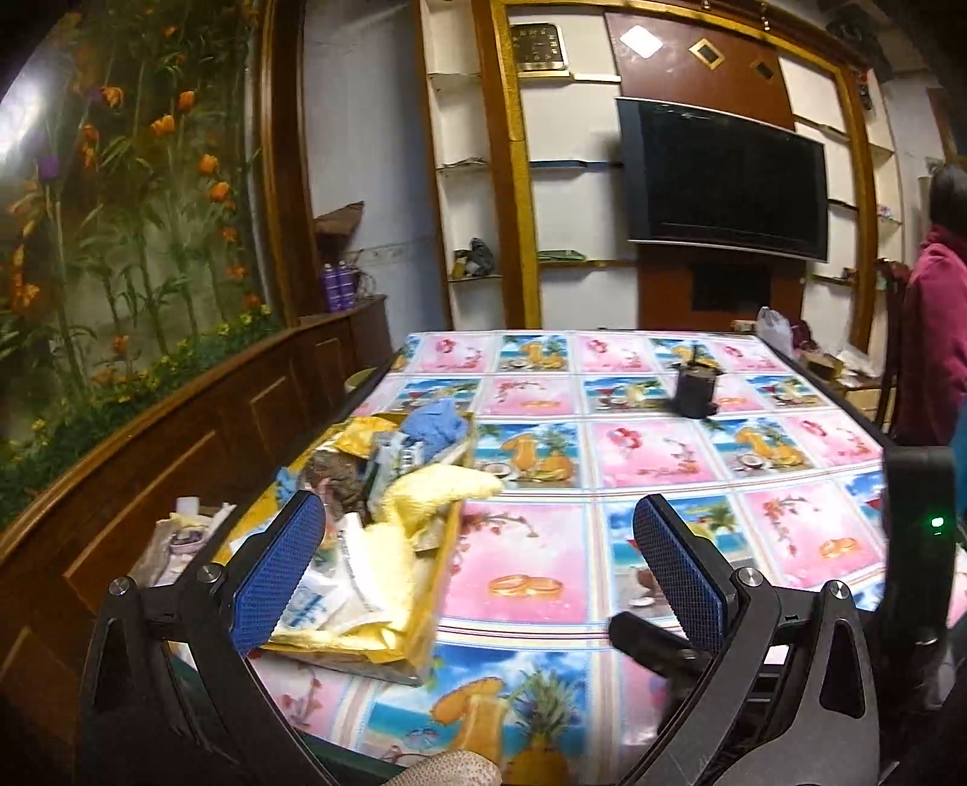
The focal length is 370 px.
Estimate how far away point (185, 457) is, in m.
0.786
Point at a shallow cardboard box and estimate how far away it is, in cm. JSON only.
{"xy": [433, 596], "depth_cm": 19.4}
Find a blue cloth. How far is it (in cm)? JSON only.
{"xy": [436, 421], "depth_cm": 38.2}
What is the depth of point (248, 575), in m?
0.064
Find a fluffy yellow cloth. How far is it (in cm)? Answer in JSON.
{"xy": [423, 493], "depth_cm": 25.7}
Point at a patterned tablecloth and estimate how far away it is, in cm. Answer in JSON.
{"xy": [665, 460], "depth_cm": 35.6}
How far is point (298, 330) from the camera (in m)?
1.326
